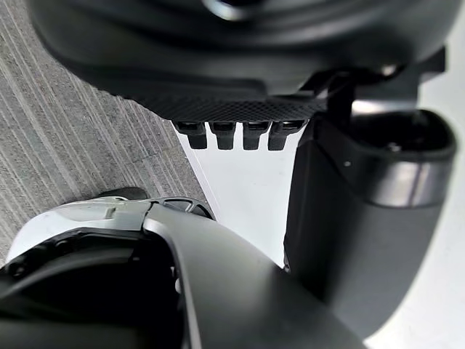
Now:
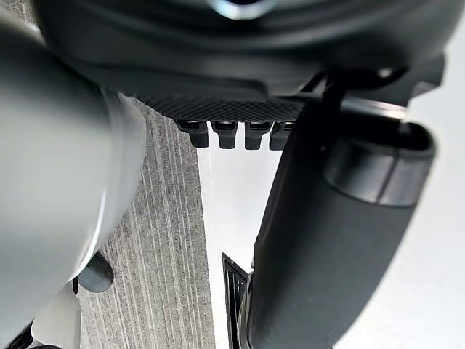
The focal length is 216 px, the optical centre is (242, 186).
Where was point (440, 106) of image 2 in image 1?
hidden
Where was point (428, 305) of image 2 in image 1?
out of view
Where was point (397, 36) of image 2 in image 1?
on the gripper
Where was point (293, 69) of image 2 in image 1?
on the gripper
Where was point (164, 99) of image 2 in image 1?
on the gripper
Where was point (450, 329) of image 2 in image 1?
out of view
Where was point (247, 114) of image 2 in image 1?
on the gripper
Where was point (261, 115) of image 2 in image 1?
on the gripper
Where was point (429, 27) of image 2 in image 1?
on the gripper
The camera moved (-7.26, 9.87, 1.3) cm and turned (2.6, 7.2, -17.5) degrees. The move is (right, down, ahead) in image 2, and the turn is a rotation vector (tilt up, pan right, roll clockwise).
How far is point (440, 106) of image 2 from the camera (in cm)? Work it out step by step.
Same point in image 1: hidden, so can't triangulate
Depth by eye ≈ 15.5 cm
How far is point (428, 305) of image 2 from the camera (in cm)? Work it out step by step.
Same point in image 1: out of view, so can't triangulate
Depth by eye ≈ 18.3 cm
